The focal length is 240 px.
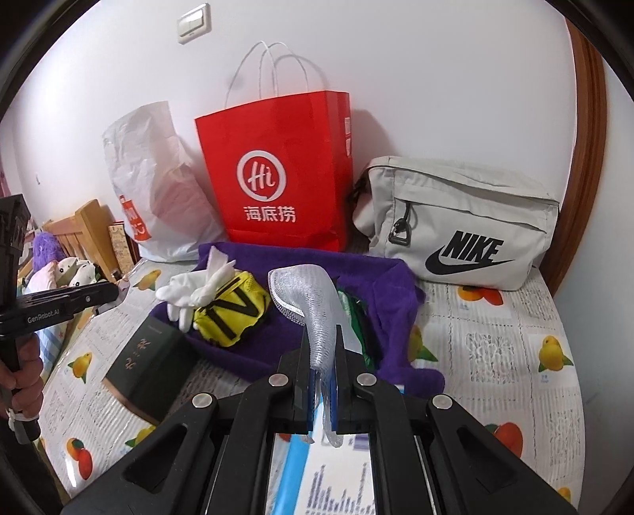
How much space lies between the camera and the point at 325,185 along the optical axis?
1.086 feet

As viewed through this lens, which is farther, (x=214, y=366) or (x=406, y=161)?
(x=406, y=161)

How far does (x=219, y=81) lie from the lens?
0.355m

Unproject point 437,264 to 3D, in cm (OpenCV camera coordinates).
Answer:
(16.9, -0.7, 33.0)

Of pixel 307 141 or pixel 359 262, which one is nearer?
pixel 307 141

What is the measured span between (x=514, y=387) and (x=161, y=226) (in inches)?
23.50

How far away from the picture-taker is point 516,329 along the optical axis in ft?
0.880

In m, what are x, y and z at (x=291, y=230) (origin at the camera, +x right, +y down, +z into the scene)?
(-0.050, -0.063, 0.393)

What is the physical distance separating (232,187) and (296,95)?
18.7cm

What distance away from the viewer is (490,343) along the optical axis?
26.2cm

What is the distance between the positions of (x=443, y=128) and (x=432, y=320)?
32.2 centimetres

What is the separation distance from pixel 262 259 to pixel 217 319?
0.483 feet

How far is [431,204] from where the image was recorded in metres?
0.301

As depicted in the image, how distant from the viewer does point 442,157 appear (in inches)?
14.46

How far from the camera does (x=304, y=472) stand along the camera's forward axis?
136mm

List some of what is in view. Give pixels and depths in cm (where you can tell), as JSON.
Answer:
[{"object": "fruit-print tablecloth", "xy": [495, 349], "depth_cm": 25.4}, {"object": "white mesh sleeve", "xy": [313, 305]}, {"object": "red paper bag", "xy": [277, 178], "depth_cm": 34.1}, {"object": "blue box", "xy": [295, 468], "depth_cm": 13.9}]

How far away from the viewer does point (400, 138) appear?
36.9 centimetres

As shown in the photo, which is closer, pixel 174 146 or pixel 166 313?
pixel 166 313
